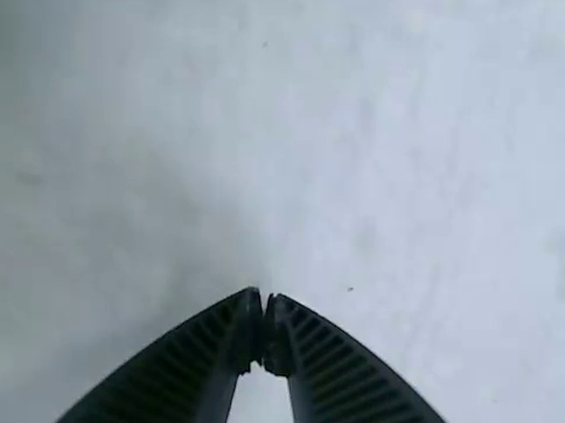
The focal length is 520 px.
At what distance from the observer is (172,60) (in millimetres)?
124

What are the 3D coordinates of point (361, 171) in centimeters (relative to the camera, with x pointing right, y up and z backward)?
(2.0, 1.0, -13.6)

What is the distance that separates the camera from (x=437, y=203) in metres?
0.14

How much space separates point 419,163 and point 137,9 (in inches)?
3.10

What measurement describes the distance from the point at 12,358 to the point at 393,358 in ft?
0.32

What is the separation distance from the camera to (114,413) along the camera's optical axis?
0.09 m

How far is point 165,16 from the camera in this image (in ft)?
0.40

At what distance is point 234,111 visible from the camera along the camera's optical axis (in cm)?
12.8

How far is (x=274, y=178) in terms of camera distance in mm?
132

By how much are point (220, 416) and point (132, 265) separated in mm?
45

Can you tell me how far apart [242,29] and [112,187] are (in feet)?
0.16

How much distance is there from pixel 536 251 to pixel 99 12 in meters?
0.13

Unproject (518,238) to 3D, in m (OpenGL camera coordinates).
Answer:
(0.066, -0.008, -0.147)

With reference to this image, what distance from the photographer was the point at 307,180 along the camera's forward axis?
0.437 ft

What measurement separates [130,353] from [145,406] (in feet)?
0.14

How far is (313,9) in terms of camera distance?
129 millimetres

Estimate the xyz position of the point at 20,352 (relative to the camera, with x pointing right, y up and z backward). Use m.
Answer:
(-0.062, -0.033, -0.125)

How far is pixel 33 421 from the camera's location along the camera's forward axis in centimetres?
12.7
